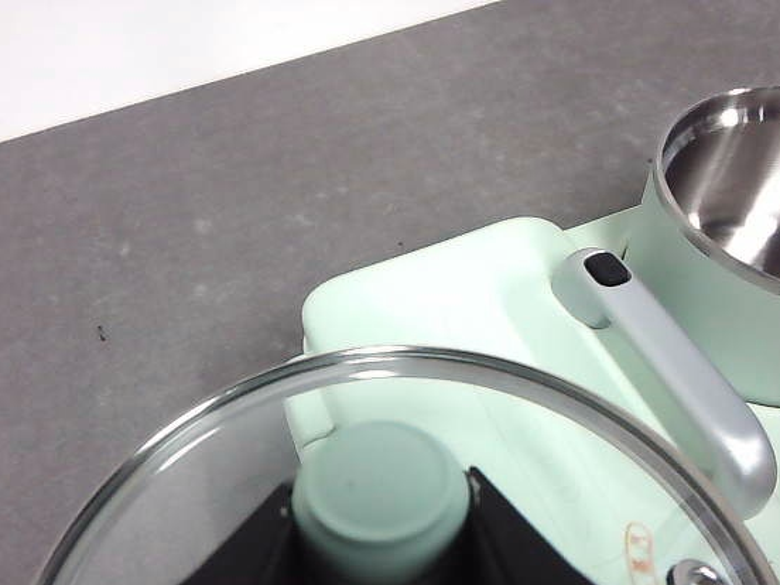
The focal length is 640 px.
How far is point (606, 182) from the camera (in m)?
0.526
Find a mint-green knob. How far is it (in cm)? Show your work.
Location: (382, 491)
Edge pixels: (293, 505), (468, 505)
Size in pixels = 468 - 293 = 175 px
Real size ≈ 2.8 cm
Depth = focal length × real size / size in pixels = 640 × 2.8 / 175 = 10.2 cm
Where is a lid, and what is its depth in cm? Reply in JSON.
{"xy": [623, 507], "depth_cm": 15.3}
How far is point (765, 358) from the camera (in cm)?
30.9
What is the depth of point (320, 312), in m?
0.356
